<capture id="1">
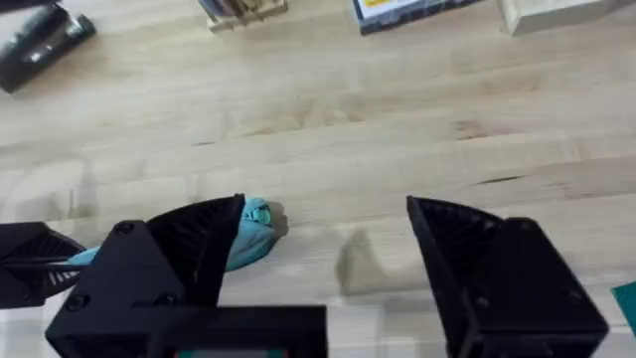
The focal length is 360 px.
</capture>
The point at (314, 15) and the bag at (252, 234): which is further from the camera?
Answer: point at (314, 15)
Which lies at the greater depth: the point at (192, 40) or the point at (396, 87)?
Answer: point at (192, 40)
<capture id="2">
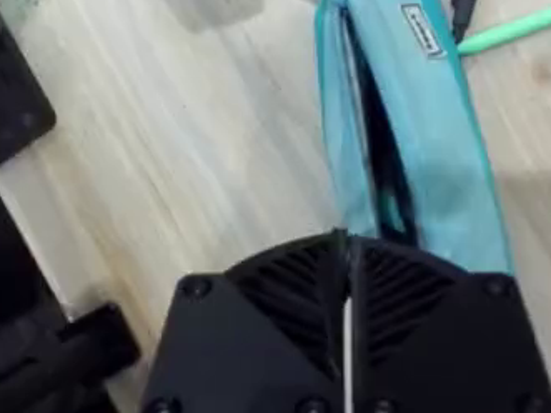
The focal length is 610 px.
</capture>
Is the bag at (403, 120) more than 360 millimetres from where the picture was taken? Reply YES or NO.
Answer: NO
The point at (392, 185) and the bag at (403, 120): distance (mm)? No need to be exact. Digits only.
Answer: 70
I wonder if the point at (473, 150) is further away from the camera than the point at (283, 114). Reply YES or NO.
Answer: NO
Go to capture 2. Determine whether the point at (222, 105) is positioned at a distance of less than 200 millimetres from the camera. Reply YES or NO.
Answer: NO
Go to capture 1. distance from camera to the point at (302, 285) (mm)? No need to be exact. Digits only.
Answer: 456
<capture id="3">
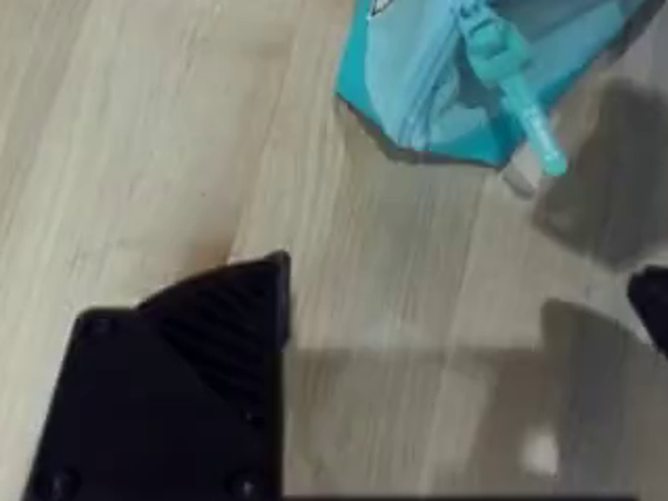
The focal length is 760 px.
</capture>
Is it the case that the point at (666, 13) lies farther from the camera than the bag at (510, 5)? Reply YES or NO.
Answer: YES
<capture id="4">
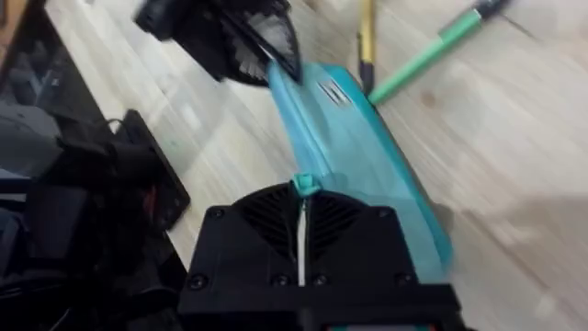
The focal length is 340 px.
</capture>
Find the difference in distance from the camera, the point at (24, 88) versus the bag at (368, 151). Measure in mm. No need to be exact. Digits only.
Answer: 2516
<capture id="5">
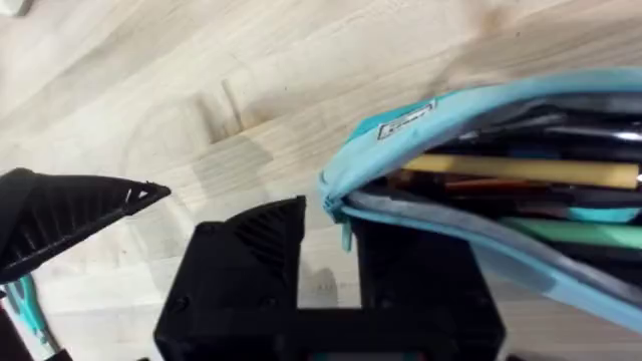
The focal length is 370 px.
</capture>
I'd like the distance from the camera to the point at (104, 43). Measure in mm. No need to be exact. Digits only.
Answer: 370
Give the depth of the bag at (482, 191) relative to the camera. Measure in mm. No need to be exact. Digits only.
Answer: 208
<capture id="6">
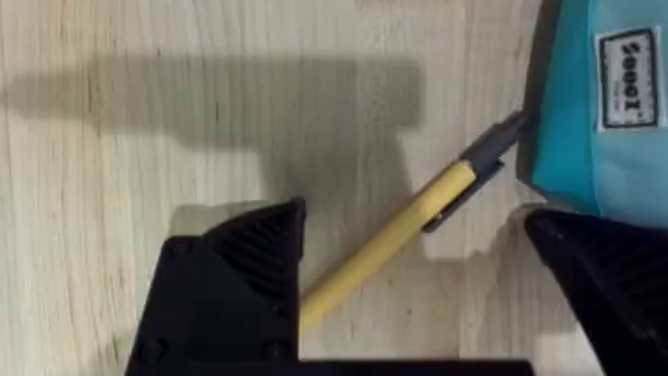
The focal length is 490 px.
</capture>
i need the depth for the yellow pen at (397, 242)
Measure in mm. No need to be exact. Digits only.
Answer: 205
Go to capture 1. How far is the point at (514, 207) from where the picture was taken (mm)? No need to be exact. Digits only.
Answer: 438
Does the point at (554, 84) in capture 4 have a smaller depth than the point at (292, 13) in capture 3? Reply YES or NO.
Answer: YES
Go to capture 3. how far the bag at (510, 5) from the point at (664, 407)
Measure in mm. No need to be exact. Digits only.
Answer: 160
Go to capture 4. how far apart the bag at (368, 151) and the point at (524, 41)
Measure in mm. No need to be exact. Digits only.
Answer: 151
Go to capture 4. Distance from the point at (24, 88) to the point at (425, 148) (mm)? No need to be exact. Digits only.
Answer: 3500
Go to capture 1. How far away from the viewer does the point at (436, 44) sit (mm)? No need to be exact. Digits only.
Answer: 512
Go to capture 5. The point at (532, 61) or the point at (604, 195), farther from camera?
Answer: point at (532, 61)
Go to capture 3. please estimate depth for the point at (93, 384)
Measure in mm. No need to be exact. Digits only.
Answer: 145
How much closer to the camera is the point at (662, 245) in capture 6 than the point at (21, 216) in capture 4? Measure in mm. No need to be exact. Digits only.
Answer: 1621
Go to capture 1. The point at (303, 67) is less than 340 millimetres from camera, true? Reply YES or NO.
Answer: NO
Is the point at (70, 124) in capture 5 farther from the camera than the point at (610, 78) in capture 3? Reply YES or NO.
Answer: YES
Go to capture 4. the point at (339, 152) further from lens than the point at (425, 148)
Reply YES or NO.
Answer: NO
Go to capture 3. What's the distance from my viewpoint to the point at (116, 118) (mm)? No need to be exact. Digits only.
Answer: 317
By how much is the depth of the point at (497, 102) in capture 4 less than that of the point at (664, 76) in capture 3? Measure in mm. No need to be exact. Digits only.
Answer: 46
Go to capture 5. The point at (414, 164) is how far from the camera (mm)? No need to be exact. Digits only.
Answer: 213
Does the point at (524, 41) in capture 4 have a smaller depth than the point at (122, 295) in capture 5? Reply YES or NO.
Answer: YES
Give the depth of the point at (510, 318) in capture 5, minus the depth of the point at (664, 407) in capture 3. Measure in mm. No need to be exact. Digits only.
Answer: -64
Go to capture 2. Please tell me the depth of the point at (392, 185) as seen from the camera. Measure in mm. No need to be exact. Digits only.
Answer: 348
